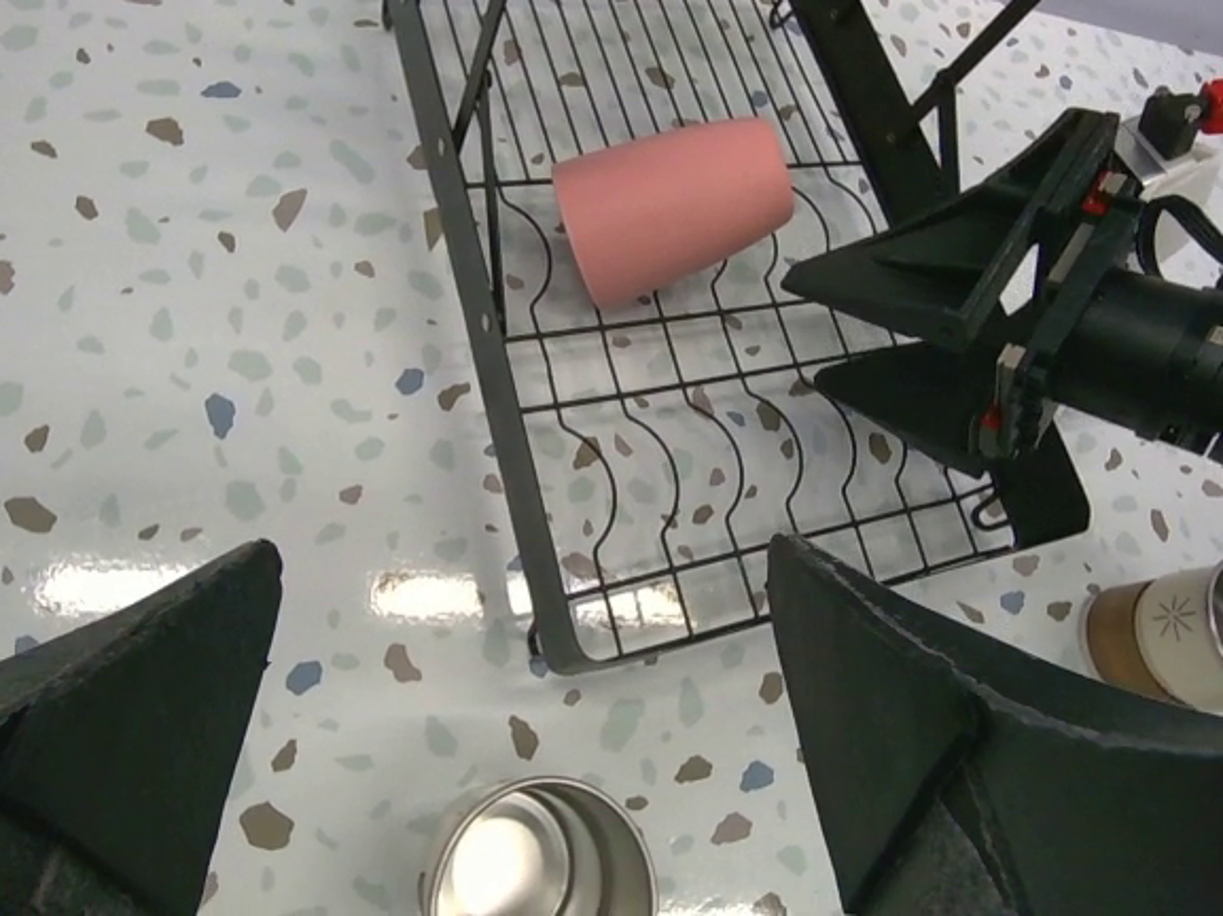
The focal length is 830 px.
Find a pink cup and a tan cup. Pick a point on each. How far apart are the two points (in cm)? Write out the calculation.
Pink cup: pixel (658, 206), depth ~ 38.9 cm
Tan cup: pixel (1158, 635), depth ~ 41.9 cm
Gap in the image plane ~ 33.5 cm
Depth gap = 41.9 - 38.9 = 3.0 cm
Total distance = sqrt(gap in the image plane**2 + depth gap**2) = sqrt(33.5**2 + 3.0**2) = 33.6 cm
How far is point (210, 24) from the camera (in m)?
0.450
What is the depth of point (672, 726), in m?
0.384
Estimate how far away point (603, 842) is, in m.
0.313
